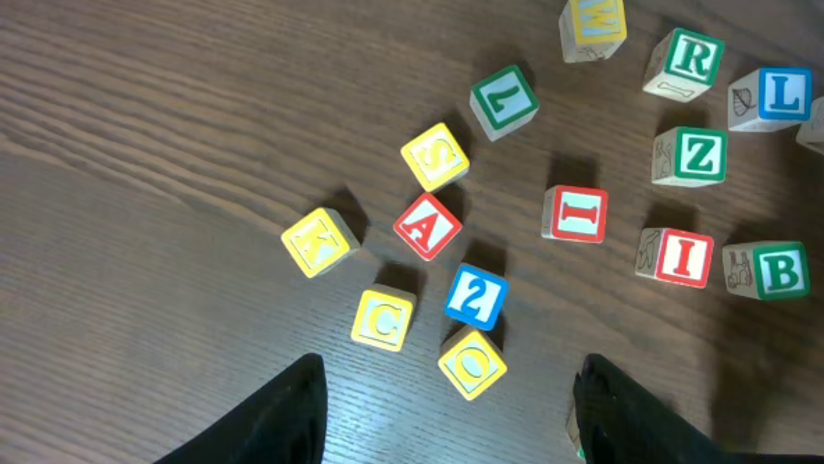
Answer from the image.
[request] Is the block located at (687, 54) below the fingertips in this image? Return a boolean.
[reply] False
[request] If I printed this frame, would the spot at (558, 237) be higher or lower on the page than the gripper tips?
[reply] Higher
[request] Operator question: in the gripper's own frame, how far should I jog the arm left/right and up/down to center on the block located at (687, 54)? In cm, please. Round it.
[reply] 14 right, then 4 up
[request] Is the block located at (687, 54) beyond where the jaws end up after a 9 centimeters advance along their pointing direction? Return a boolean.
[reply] True
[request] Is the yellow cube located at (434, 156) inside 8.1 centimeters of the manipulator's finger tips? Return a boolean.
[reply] False
